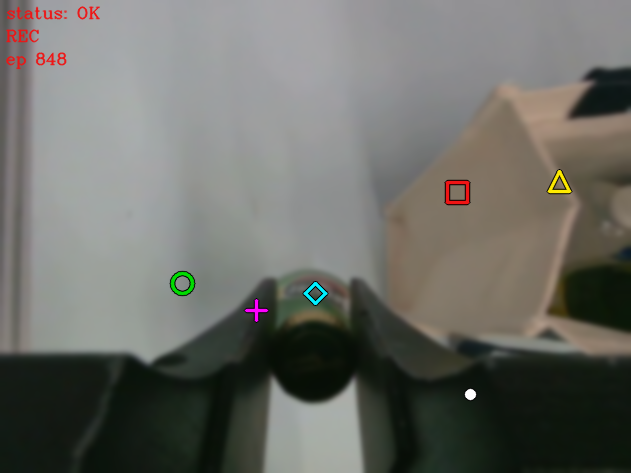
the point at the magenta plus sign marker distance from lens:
10.4 cm
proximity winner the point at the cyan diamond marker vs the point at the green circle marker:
the point at the cyan diamond marker
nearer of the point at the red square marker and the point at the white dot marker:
the point at the white dot marker
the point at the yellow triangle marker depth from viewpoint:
19.8 cm
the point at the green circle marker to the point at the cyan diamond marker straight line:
32.7 cm
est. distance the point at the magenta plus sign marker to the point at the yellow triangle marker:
17.6 cm
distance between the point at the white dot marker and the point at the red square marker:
27.6 cm
